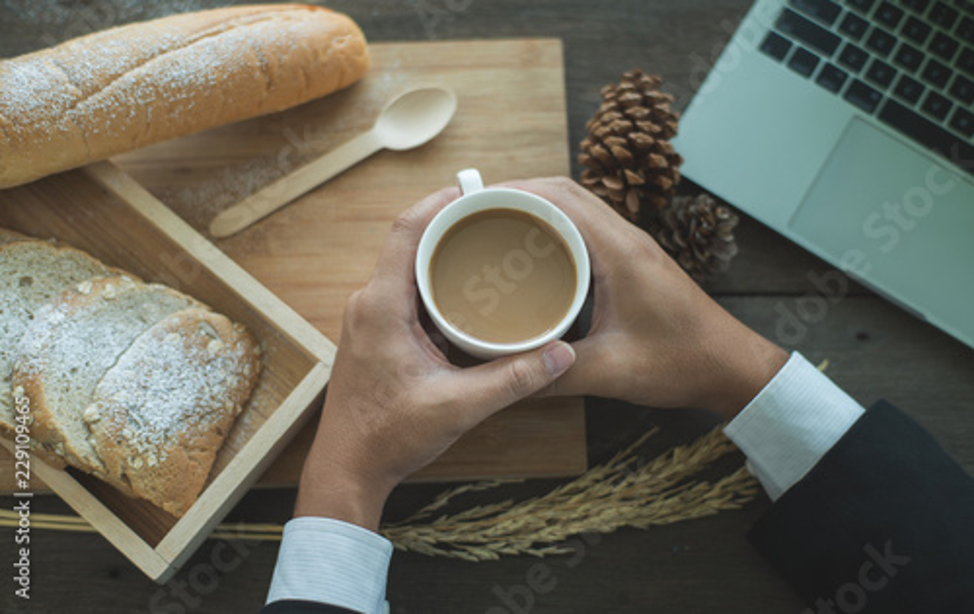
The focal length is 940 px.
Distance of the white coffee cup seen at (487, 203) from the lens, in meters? 0.460 m
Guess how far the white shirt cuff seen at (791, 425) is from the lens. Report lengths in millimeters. 502 mm
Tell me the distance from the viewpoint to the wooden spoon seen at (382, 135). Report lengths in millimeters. 561 mm
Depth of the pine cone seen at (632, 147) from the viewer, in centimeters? 53.0 cm
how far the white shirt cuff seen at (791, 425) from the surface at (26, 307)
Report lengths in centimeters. 41.7 cm
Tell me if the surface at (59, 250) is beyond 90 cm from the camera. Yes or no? No
